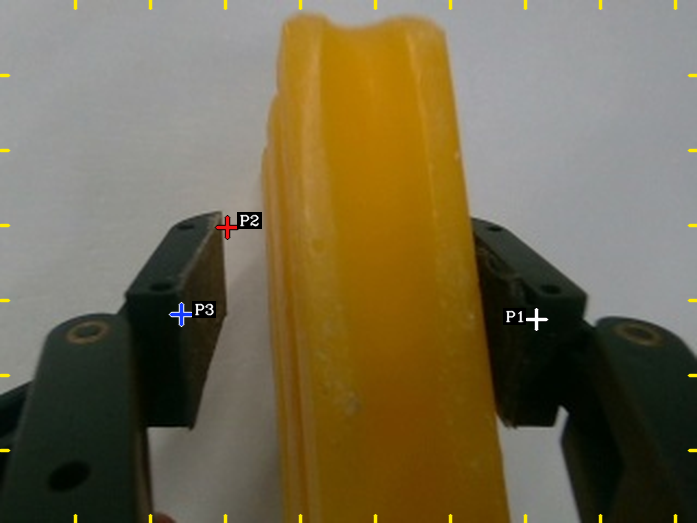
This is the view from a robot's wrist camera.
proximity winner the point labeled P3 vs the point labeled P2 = The point labeled P3.
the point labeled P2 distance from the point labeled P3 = 66 millimetres.
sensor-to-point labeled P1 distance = 76 millimetres.
